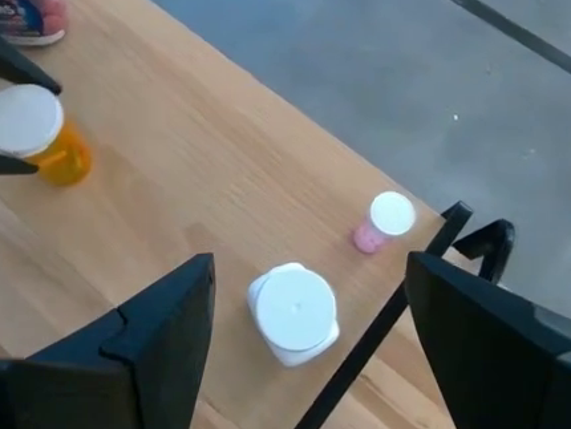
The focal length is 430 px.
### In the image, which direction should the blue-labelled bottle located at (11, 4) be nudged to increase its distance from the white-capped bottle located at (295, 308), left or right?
Left

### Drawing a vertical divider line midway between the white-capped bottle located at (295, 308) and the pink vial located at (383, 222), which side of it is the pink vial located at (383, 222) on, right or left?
Right

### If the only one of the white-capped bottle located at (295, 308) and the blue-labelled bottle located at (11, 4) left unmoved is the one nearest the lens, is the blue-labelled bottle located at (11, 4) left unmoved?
No

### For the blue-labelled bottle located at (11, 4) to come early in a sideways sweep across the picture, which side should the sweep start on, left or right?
Left

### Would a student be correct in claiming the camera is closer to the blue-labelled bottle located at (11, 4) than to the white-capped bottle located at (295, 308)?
No

